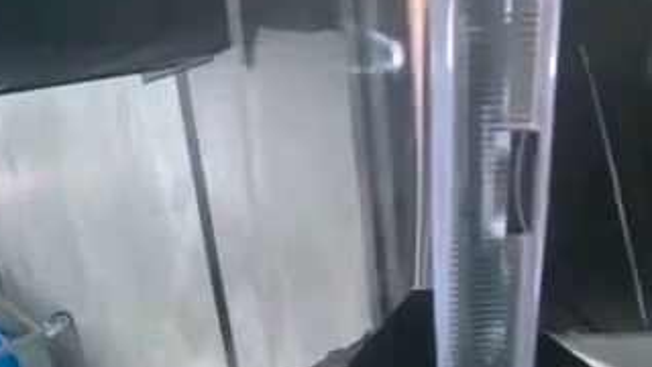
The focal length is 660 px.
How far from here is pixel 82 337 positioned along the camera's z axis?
306.6 centimetres

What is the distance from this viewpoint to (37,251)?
3244 millimetres

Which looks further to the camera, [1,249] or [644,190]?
[1,249]

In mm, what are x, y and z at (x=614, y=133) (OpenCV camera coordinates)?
(72, -12, 158)

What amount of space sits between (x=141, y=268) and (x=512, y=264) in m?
2.47

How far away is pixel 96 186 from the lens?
8.307 ft

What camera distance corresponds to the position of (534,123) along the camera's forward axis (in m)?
0.06

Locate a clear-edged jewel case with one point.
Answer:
[479,151]

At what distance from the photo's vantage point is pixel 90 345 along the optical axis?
3.02 m

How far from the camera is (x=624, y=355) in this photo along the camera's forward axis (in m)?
0.17

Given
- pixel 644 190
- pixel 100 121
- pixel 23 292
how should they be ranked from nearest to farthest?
pixel 644 190
pixel 100 121
pixel 23 292

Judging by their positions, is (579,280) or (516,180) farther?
(579,280)

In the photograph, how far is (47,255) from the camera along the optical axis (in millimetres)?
3143

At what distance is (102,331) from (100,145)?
897 millimetres

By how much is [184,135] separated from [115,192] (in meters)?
0.59

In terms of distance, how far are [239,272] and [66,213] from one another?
48.19 inches

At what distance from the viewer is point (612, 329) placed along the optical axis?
0.17 metres

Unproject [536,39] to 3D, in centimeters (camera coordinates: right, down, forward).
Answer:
(1.9, -1.3, 5.7)
